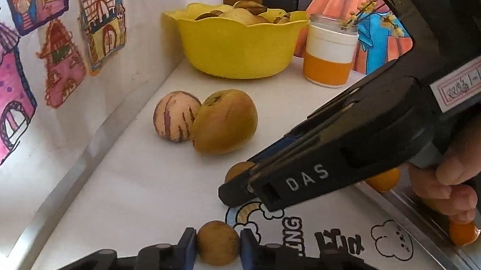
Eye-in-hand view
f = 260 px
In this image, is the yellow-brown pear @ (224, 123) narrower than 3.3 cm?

No

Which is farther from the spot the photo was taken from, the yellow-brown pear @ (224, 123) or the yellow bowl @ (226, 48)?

The yellow bowl

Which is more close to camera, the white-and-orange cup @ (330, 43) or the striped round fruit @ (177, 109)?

The striped round fruit

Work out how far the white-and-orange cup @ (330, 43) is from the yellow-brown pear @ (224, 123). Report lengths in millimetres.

235 mm

